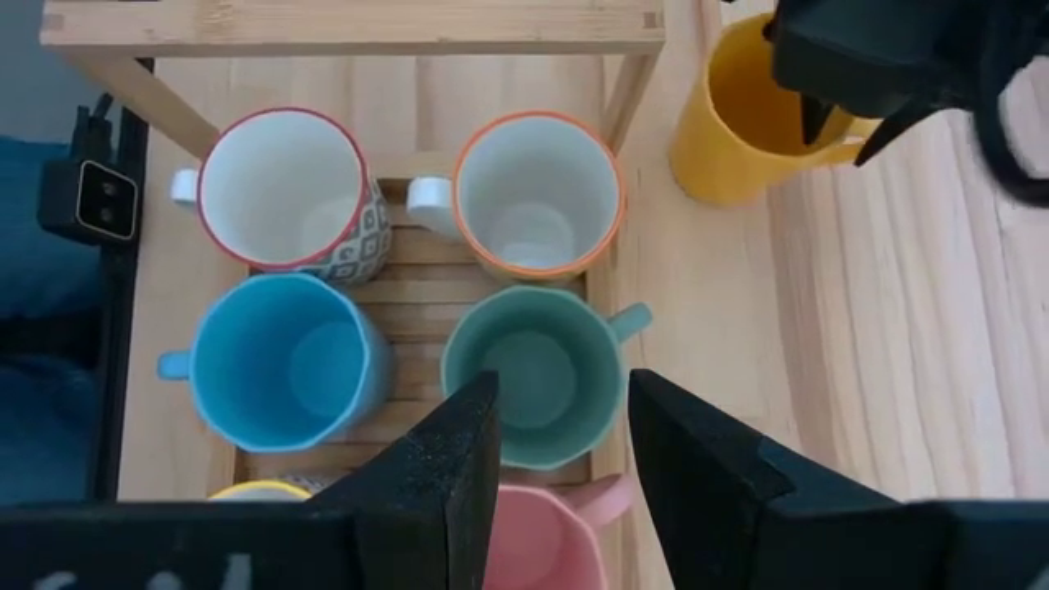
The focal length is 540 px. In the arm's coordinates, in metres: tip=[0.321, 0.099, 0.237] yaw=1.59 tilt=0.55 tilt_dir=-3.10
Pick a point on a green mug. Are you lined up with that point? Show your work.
Green mug: at (528, 369)
Spot straight below the gripper: (541, 400)
Gap right in the picture ≈ -0.009 m
Gap up in the picture ≈ 0.019 m
Picture right, in the arm's axes = (cos(yaw), sin(yaw)) = (cos(1.59), sin(1.59)) = (-0.019, 1.000)
Picture up, in the arm's axes = (-sin(yaw), cos(yaw)) = (-1.000, -0.019)
Move = gap right × picture right + gap up × picture up = -0.009 × (-0.019, 1.000) + 0.019 × (-1.000, -0.019) = (-0.019, -0.009) m
Goal = tip + move = (0.321, 0.099) + (-0.019, -0.009) = (0.302, 0.090) m
Distance to move = √((-0.019)² + (-0.009)²) = 0.021 m
Lined up (within 0.02 m)? 0.021 ≥ 0.02, so no
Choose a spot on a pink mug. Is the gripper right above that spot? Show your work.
Pink mug: at (549, 533)
Spot straight below the gripper: (541, 400)
Gap right in the picture ≈ 0.004 m
Gap up in the picture ≈ -0.082 m
Picture right, in the arm's axes = (cos(yaw), sin(yaw)) = (cos(1.59), sin(1.59)) = (-0.019, 1.000)
Picture up, in the arm's axes = (-sin(yaw), cos(yaw)) = (-1.000, -0.019)
Move = gap right × picture right + gap up × picture up = 0.004 × (-0.019, 1.000) + (-0.082) × (-1.000, -0.019) = (0.082, 0.006) m
Goal = tip + move = (0.321, 0.099) + (0.082, 0.006) = (0.403, 0.105) m
Distance to move = √(0.082² + 0.006²) = 0.082 m
Lined up (within 0.02 m)? 0.082 ≥ 0.02, so no
